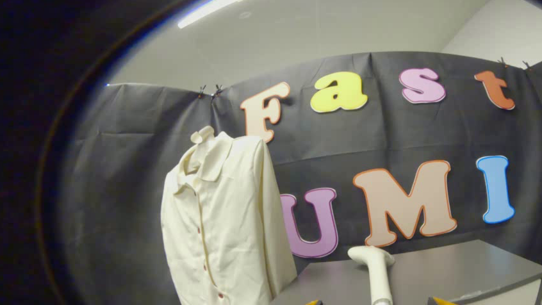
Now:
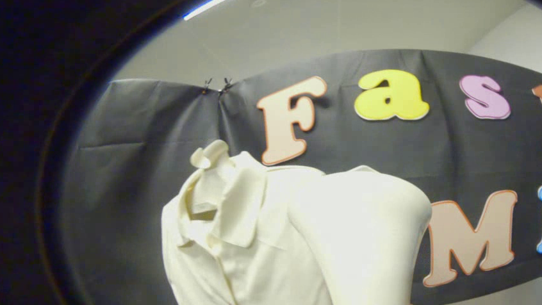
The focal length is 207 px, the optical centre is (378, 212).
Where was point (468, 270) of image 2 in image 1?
[408, 234]
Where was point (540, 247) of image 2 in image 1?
[487, 217]
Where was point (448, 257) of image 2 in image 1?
[385, 219]
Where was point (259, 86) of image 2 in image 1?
[242, 91]
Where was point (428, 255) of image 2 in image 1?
[367, 217]
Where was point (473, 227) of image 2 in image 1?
[406, 192]
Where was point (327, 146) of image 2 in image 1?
[289, 133]
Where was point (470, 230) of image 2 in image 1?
[403, 195]
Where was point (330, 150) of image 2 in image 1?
[291, 136]
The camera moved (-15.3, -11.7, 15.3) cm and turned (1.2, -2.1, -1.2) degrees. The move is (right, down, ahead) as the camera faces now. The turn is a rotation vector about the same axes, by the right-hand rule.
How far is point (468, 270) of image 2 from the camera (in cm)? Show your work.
Match in image 1: (408, 234)
Lens distortion: too large to triangulate
Estimated depth ≈ 56.9 cm
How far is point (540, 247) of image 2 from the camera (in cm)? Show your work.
Match in image 1: (487, 217)
Lens distortion: too large to triangulate
Estimated depth ≈ 56.1 cm
